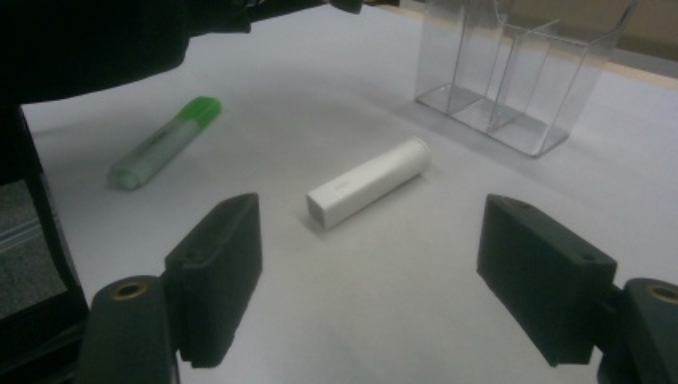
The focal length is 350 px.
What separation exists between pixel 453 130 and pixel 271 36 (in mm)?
309

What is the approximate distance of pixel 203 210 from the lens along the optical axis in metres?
0.228

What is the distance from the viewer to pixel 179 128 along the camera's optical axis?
11.06 inches

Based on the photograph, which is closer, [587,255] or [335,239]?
[587,255]

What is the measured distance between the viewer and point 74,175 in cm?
25.7

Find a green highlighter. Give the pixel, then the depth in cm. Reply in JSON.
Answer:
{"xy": [163, 141], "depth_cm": 26.6}

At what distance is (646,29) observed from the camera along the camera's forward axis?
1308 millimetres

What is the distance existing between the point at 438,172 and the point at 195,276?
21.6 cm

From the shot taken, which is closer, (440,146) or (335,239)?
(335,239)

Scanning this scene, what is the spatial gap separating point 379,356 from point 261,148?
7.25 inches

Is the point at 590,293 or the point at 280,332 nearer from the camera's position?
the point at 590,293

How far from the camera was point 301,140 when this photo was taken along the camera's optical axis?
288 millimetres

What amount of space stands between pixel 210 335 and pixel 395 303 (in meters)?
0.124

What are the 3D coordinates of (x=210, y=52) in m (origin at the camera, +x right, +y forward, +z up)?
(-0.161, 0.436, 0.176)

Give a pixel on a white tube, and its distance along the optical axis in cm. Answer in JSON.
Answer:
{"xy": [370, 181], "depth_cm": 21.6}

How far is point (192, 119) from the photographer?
11.50 inches

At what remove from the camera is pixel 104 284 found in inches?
7.36

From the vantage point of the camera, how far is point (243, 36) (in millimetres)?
477

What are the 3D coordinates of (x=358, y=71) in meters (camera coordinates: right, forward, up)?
(0.023, 0.389, 0.135)
